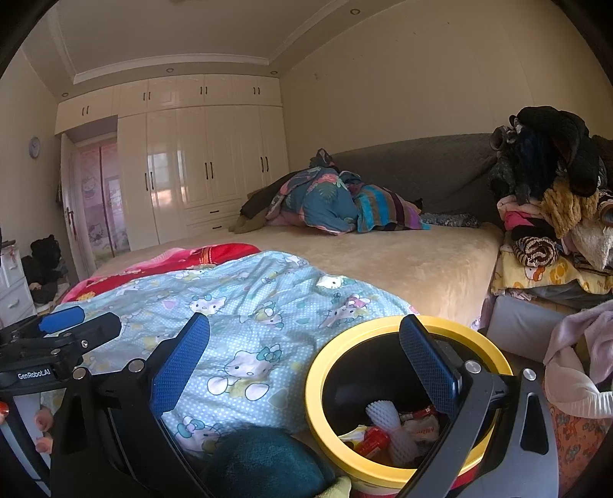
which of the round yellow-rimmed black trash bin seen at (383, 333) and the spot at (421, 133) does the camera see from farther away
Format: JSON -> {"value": "spot at (421, 133)"}
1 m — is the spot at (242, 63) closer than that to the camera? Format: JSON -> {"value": false}
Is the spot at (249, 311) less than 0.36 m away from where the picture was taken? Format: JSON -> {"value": false}
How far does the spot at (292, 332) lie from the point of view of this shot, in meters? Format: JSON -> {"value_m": 0.414}
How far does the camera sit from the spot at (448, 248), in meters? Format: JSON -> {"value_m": 0.785}
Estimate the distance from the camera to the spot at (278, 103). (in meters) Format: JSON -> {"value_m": 3.057}
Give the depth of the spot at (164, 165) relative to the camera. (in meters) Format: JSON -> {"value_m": 2.377}
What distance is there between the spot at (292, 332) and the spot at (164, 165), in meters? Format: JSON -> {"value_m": 2.859}
